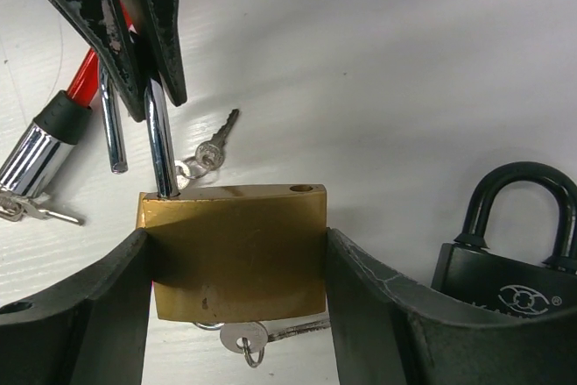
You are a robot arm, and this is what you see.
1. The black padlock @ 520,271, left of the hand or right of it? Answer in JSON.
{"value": "right"}
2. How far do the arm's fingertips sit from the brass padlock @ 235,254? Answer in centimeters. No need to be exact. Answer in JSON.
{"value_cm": 2}
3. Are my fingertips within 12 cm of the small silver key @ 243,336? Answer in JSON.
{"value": true}
